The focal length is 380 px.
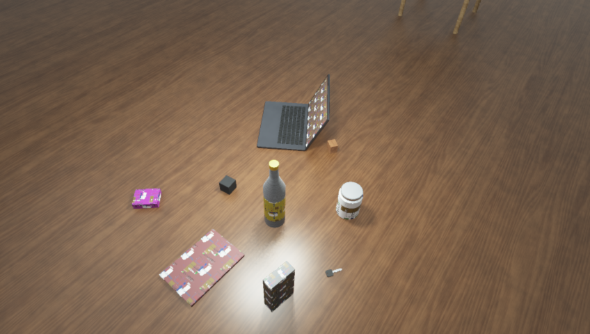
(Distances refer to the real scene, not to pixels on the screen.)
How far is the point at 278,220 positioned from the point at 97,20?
1.903m

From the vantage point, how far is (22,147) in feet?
5.226

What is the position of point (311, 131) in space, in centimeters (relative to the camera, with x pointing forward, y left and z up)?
(162.8, -7.1, 15.5)

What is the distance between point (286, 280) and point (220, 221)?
404mm

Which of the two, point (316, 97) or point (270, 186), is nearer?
point (270, 186)

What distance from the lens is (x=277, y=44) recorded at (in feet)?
7.269

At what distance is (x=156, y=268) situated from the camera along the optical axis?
1239mm

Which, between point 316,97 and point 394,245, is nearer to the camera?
point 394,245

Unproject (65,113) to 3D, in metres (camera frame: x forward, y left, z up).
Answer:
(1.745, 1.065, 0.247)

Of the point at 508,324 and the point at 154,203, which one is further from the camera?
the point at 154,203

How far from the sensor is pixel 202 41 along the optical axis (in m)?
2.216

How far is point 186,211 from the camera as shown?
54.95 inches

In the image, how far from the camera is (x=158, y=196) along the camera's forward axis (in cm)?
140.8

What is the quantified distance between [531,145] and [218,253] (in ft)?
4.745

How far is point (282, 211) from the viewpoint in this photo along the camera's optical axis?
1.312 meters

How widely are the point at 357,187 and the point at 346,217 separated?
125 mm

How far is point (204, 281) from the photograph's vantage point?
1203 mm

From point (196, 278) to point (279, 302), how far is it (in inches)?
11.07

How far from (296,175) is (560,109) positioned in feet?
4.616

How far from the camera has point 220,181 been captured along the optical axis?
4.718ft

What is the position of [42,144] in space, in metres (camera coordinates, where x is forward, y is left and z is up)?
(1.608, 1.079, 0.097)

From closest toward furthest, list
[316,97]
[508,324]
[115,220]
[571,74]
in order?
[508,324], [115,220], [316,97], [571,74]

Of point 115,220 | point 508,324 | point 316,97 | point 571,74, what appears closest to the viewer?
point 508,324
